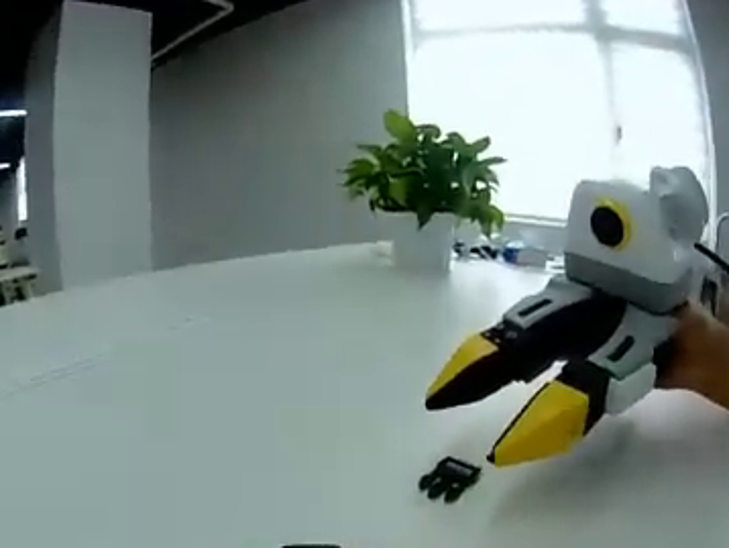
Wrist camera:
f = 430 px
Question: the spot at (33, 288) or the white table @ (33, 483) nearer to camera
Format: JSON
Answer: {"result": "white table @ (33, 483)"}

Question: Let me know the depth of the potted green plant @ (426, 188). [meters] Format: JSON
Answer: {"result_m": 0.91}

Question: Tell me the distance from the viewpoint to the spot at (418, 76). [meters] Format: JSON
Answer: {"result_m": 2.42}

Question: how far past the spot at (561, 78) is the spot at (261, 139), depth-wise
[meters] Format: JSON
Answer: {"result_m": 0.87}

Question: Tell me how far into the scene the spot at (577, 129) sits, measured from the camera. [meters] Format: JSON
Answer: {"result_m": 2.07}

